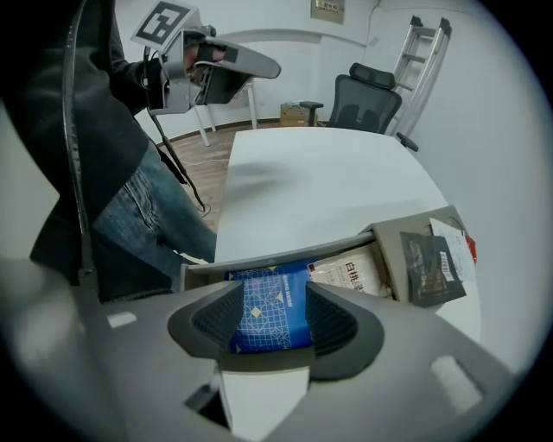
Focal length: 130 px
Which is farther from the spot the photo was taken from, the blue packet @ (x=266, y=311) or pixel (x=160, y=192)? Pixel (x=160, y=192)
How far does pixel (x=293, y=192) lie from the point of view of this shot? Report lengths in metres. 0.222 metres
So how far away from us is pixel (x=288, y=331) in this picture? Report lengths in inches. 4.4 inches
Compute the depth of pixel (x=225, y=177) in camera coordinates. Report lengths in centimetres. 135.5 centimetres
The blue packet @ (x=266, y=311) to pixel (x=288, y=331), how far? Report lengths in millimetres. 32 millimetres
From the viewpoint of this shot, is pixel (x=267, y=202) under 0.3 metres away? Yes
